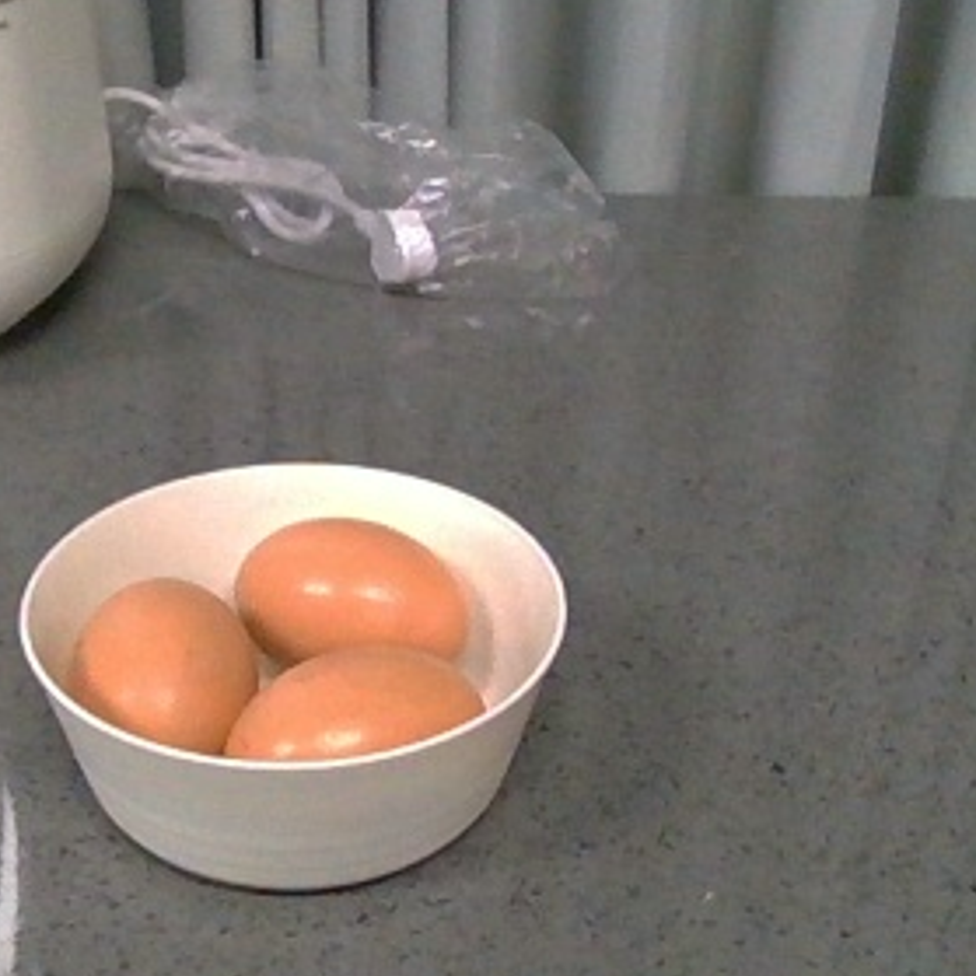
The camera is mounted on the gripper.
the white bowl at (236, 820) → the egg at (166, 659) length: 42 mm
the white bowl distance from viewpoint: 273 mm
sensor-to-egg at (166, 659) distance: 298 mm
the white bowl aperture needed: 109 mm
